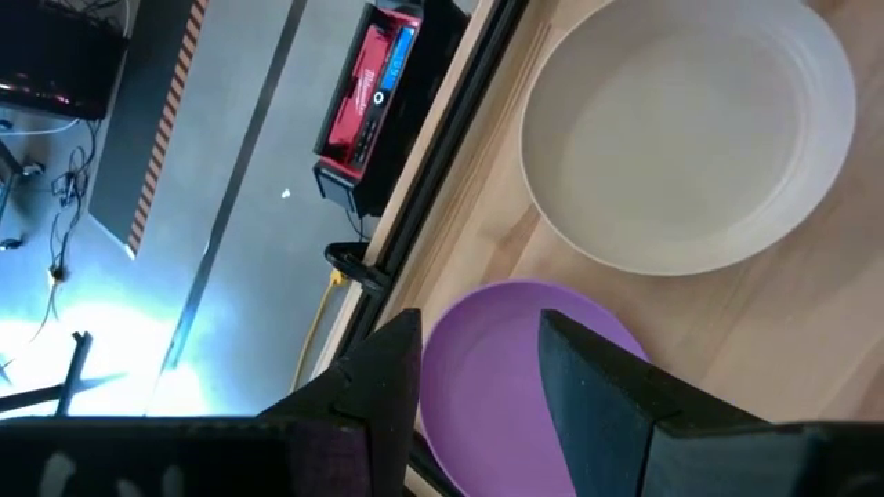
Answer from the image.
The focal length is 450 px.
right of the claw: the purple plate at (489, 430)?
yes

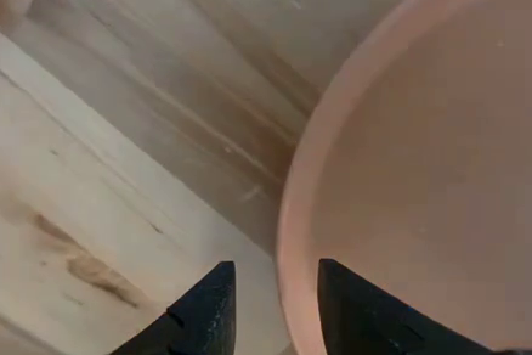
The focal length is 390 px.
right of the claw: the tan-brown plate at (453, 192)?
yes

